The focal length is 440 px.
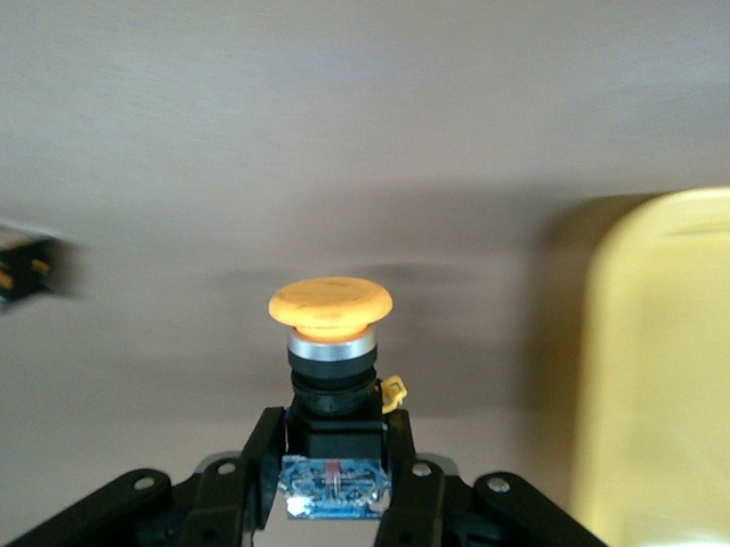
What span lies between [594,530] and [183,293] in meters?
0.23

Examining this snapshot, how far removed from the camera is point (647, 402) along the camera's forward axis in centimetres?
22.5

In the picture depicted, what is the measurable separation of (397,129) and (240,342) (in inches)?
5.05

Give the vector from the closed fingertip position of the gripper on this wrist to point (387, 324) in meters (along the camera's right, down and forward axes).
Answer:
(0.020, -0.036, 0.055)

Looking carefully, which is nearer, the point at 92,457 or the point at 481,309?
the point at 481,309

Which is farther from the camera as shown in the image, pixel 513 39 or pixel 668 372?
pixel 668 372

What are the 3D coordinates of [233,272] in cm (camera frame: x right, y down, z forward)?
(-6.5, -0.1, 21.3)

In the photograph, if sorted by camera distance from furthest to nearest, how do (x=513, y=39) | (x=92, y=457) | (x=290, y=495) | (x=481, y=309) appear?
(x=92, y=457), (x=481, y=309), (x=513, y=39), (x=290, y=495)

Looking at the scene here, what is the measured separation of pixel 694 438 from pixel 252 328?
0.776ft

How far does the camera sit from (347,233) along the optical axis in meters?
0.21

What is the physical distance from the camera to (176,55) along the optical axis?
0.19 metres

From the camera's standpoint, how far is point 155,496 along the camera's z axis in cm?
10.5

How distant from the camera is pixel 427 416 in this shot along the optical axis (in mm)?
231

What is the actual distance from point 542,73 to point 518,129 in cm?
2.4

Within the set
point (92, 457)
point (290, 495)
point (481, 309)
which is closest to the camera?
point (290, 495)

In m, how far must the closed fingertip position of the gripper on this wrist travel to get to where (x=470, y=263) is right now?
0.10

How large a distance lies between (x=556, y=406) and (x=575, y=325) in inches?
1.78

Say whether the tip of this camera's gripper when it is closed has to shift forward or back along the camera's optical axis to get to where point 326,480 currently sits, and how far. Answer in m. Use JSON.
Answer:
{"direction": "back", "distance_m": 0.020}

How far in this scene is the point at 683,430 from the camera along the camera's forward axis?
229 mm

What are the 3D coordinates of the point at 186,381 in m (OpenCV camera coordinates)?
(-0.095, 0.055, 0.229)

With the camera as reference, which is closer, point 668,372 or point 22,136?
point 22,136

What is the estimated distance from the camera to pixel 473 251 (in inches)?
8.14

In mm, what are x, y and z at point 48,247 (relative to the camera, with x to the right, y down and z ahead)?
(-154, -13, 211)

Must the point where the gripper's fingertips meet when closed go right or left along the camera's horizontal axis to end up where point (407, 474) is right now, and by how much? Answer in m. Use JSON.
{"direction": "right", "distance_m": 0.021}

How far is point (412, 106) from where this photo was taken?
19.1cm

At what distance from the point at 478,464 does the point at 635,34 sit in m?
0.22

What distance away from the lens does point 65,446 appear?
242 mm
